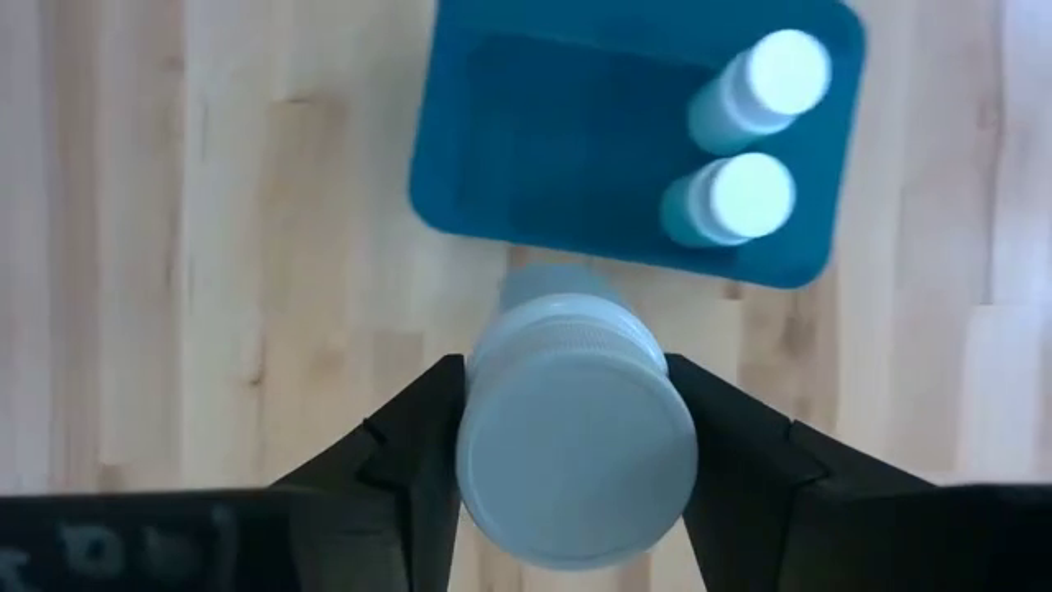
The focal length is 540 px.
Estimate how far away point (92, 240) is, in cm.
28.5
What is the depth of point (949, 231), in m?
0.31
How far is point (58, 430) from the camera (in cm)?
28.9
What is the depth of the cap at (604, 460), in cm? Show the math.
True span ≈ 3.5 cm
Opposite edges: (457, 460), (694, 460)
Span in pixels = 694 - 457 = 237 px
Distance = focal length * true span / span in pixels = 540 * 3.5 / 237 = 8.0 cm
